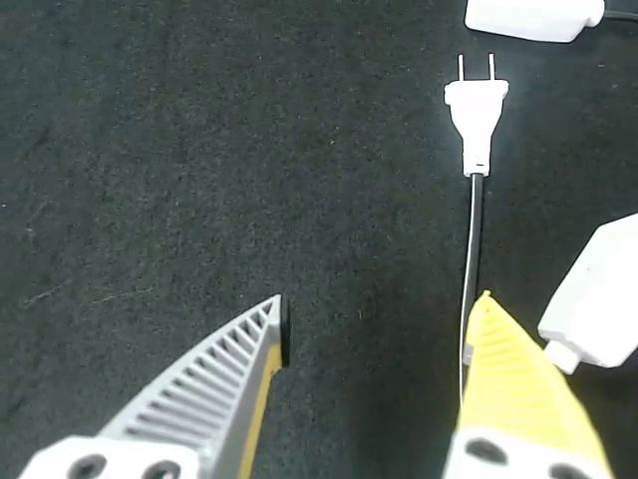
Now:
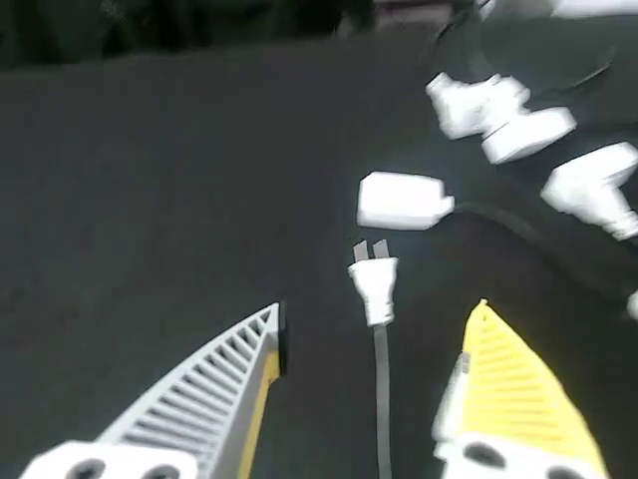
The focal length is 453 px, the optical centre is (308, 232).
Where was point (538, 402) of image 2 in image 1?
on the gripper
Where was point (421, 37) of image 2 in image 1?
out of view
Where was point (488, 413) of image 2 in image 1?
on the gripper
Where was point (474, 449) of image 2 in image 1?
on the gripper
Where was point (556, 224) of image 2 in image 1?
out of view
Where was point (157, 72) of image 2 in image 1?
out of view
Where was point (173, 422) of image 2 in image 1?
on the gripper
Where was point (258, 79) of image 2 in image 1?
out of view
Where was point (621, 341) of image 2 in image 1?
out of view
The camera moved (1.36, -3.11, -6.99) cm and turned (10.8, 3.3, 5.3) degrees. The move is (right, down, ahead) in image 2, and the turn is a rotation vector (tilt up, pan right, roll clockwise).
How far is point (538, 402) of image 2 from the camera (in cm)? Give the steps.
In image 1: it moves with the camera, so can't triangulate
Depth ≈ 8.8 cm
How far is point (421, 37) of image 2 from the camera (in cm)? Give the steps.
In image 1: out of view, so can't triangulate
Depth ≈ 37.2 cm
